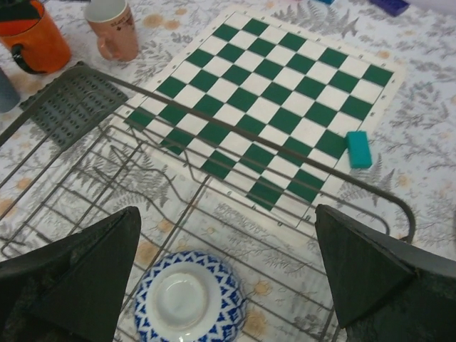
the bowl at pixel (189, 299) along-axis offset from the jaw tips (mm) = 7
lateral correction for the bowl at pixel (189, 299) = left
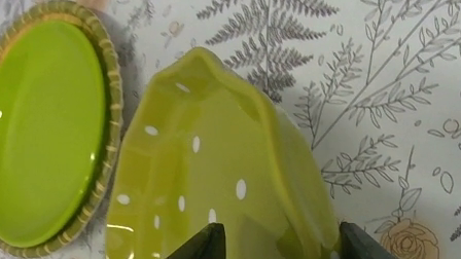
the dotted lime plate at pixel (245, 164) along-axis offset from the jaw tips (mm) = 29
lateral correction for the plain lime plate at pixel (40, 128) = left
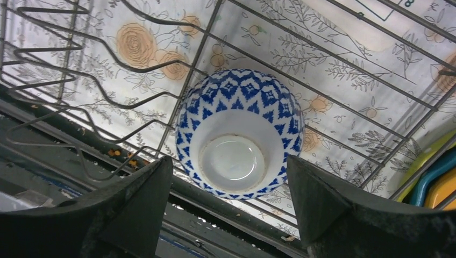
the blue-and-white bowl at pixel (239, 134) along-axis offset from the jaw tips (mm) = 17
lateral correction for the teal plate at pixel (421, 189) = right
